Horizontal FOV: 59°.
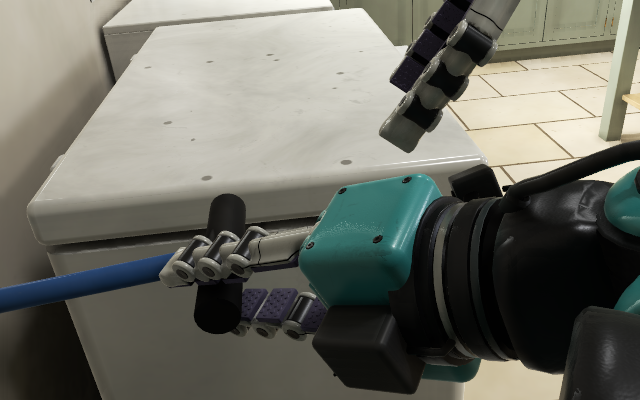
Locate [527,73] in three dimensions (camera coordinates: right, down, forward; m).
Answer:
(1.281, -0.781, 3.494)

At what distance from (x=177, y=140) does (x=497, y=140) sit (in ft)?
7.22

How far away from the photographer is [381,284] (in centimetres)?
21.5

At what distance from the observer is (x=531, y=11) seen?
3526mm

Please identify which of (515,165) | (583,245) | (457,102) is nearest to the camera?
(583,245)

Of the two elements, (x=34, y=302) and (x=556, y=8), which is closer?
(x=34, y=302)

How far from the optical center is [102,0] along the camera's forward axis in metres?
1.50

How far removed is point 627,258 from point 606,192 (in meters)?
0.04

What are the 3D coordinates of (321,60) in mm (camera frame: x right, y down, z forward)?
(3, -251, 1020)

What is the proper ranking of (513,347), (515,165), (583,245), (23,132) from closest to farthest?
(583,245) < (513,347) < (23,132) < (515,165)

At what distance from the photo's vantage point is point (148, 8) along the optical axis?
160.9 cm

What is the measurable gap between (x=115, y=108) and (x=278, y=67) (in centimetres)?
28.9

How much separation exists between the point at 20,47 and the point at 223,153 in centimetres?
54.4

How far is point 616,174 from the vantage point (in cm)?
230.9

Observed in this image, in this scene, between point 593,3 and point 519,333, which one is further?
point 593,3

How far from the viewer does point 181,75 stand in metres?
1.00

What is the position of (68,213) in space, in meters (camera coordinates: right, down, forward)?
(-0.274, 0.015, 0.618)

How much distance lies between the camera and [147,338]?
71.2 centimetres

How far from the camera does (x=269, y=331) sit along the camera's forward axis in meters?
0.32

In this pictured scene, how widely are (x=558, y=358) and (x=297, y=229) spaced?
13.0cm

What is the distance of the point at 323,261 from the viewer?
22.5 cm

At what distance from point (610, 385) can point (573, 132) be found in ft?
9.42

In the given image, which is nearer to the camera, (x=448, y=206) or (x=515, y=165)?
(x=448, y=206)
